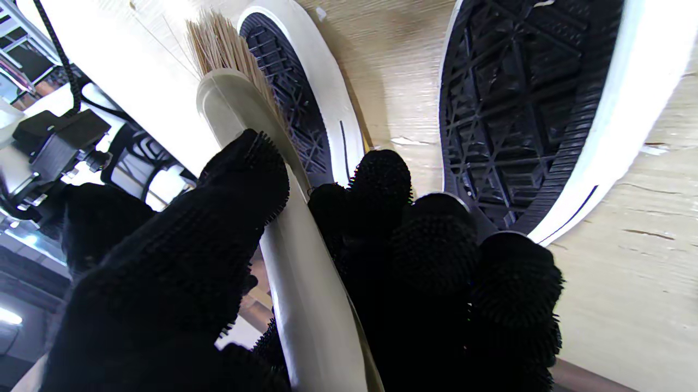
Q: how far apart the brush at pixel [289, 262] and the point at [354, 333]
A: 2.7 cm
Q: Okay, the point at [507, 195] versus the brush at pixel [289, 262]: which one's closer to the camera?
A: The brush at pixel [289, 262]
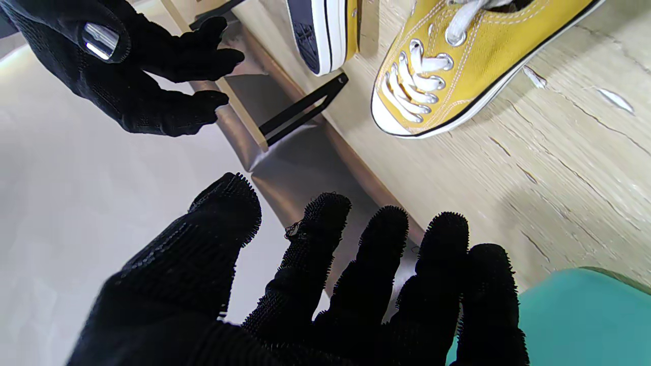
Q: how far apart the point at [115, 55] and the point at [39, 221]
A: 63.7 cm
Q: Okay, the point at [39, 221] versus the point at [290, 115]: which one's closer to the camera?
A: The point at [290, 115]
